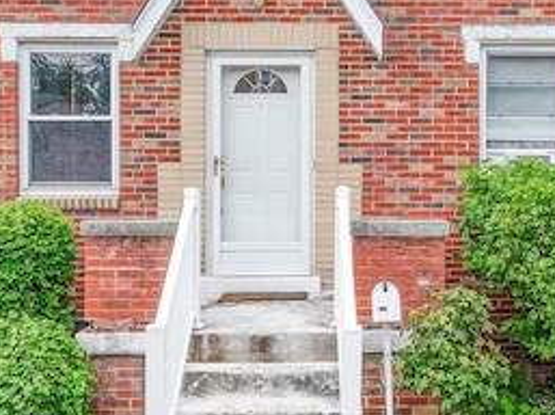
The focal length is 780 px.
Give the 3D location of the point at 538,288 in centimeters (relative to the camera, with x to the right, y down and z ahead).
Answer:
(201, 62, 583)

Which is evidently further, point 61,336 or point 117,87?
point 117,87

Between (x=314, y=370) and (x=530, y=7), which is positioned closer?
(x=314, y=370)

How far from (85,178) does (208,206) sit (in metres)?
1.44

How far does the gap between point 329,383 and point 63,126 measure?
420cm

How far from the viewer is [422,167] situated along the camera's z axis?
783 cm

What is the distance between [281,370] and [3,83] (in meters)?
4.48

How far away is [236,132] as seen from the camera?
312 inches

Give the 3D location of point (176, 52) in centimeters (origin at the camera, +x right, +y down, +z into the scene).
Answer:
(-100, -154, 781)

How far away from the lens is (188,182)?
305 inches

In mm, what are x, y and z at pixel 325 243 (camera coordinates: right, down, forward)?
(482, 350, 7680)

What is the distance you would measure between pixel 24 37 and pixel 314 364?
185 inches

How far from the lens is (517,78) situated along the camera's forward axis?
26.2 ft

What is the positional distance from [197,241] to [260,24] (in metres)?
2.28

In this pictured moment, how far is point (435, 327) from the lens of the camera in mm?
5548

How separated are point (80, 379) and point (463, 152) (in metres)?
4.30

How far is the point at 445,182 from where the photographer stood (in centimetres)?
781

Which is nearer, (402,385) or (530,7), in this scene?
(402,385)

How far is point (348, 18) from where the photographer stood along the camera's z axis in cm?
763

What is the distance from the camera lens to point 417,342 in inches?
220

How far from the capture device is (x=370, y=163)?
307 inches
